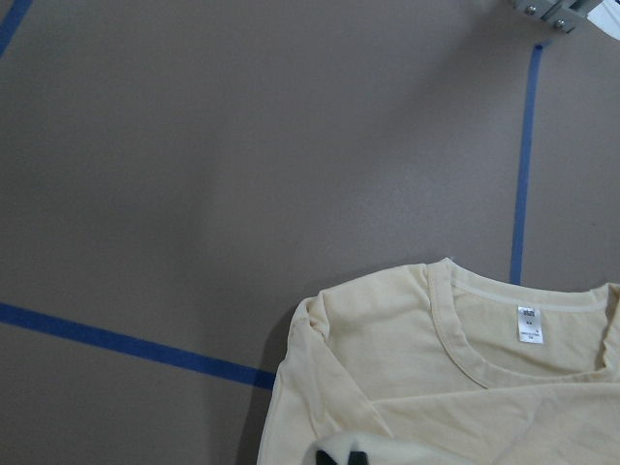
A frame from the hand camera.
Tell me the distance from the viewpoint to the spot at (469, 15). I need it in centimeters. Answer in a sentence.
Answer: From the viewpoint of this photo, the spot at (469, 15) is 40.8 cm away.
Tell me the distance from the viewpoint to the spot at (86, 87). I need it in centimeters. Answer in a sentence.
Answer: From the viewpoint of this photo, the spot at (86, 87) is 30.0 cm away.
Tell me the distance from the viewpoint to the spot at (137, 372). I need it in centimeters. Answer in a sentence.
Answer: From the viewpoint of this photo, the spot at (137, 372) is 26.5 cm away.
